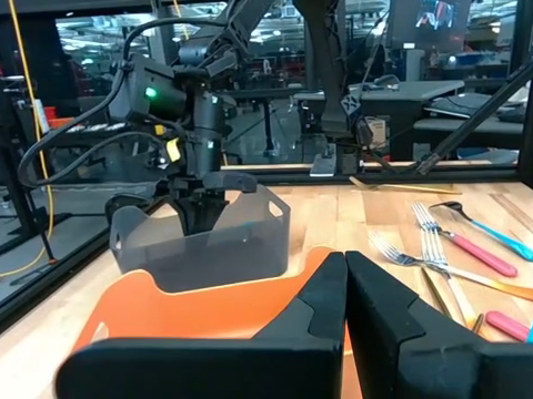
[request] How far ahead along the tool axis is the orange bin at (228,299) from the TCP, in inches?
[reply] 7.3in
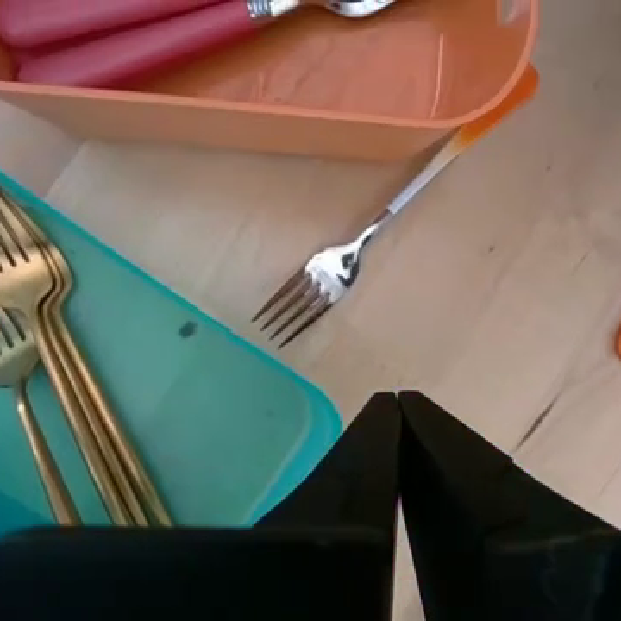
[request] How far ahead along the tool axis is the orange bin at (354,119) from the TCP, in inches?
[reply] 3.4in
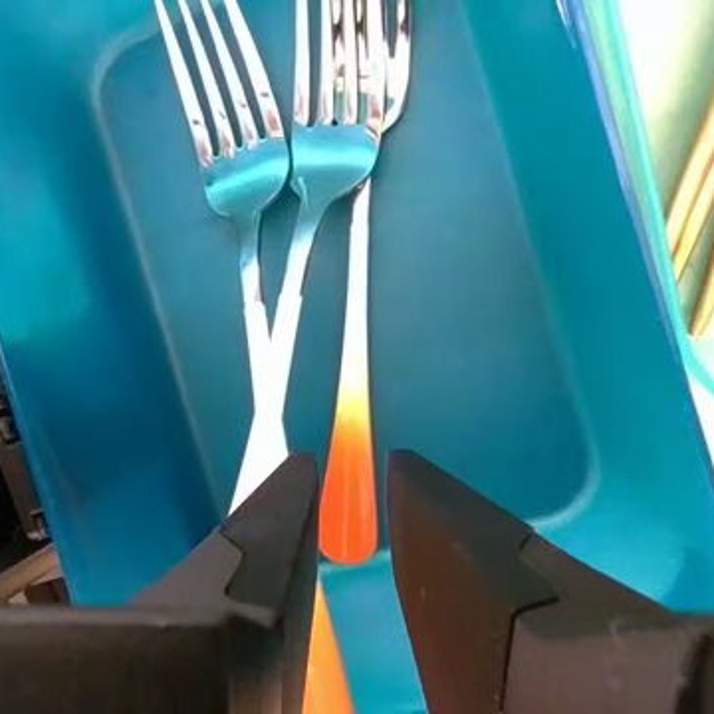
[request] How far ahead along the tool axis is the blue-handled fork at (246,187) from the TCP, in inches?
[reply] 3.4in
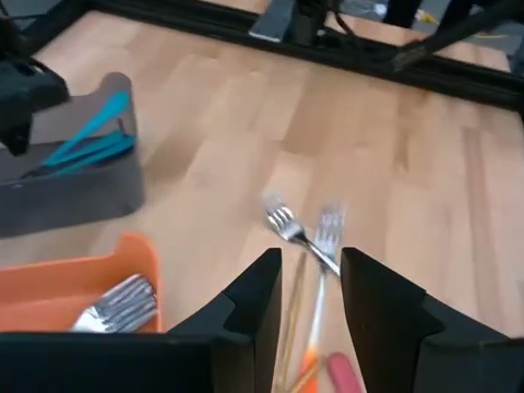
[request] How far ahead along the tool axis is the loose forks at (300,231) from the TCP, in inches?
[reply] 9.4in
